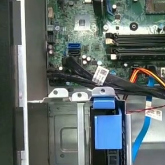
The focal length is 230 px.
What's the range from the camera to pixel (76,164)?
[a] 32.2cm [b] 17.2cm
[a] 32.2cm

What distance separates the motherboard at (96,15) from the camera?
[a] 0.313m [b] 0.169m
[a] 0.313m

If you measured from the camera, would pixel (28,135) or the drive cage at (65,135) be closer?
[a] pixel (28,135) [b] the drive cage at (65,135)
[a] pixel (28,135)

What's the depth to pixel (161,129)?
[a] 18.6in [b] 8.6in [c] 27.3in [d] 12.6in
[d] 12.6in

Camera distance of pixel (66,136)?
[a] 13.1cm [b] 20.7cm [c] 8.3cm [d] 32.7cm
[d] 32.7cm

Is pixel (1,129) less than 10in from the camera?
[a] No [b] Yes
[b] Yes

